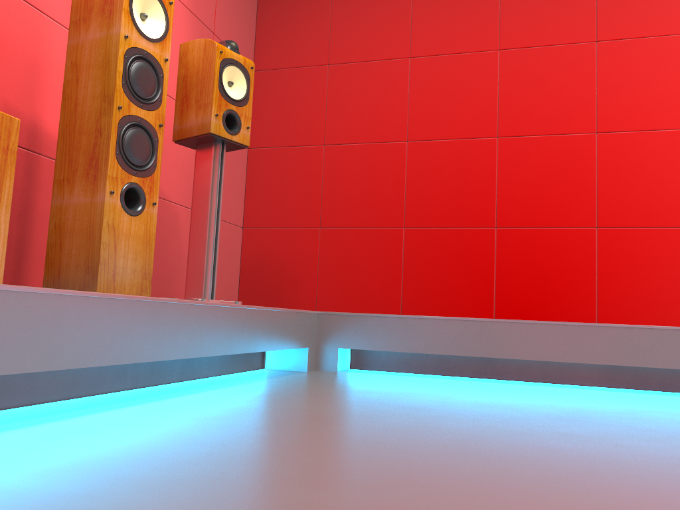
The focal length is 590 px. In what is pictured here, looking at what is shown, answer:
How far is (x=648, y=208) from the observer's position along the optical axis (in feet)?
9.70

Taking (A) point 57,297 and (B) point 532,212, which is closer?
(A) point 57,297

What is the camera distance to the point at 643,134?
3004mm

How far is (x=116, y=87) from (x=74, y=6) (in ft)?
1.18

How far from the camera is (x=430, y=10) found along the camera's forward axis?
11.2 feet

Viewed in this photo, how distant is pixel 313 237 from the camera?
3.46m

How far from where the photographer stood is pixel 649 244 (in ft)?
9.63

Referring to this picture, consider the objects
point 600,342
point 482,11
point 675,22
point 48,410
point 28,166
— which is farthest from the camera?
point 482,11

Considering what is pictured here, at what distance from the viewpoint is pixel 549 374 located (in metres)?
2.44

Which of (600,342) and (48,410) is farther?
(600,342)

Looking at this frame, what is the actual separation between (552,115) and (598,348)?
4.75 ft

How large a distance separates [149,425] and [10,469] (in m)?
0.35

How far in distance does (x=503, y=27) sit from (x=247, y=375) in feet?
7.84

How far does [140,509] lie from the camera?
65 cm

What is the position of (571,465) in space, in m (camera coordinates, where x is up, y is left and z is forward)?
(-0.35, -0.38, 0.97)

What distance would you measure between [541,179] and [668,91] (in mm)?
749

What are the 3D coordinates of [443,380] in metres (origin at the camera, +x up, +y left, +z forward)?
(-0.50, -0.41, 2.33)

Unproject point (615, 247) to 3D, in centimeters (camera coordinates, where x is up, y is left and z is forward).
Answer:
(4, -140, 298)

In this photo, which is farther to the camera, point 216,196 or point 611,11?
point 611,11

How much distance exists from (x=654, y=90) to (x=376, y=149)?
4.83 ft

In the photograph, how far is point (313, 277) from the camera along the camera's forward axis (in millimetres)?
3432

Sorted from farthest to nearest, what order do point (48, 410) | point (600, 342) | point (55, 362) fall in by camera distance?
point (600, 342), point (48, 410), point (55, 362)

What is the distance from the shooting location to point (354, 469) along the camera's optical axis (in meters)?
0.87
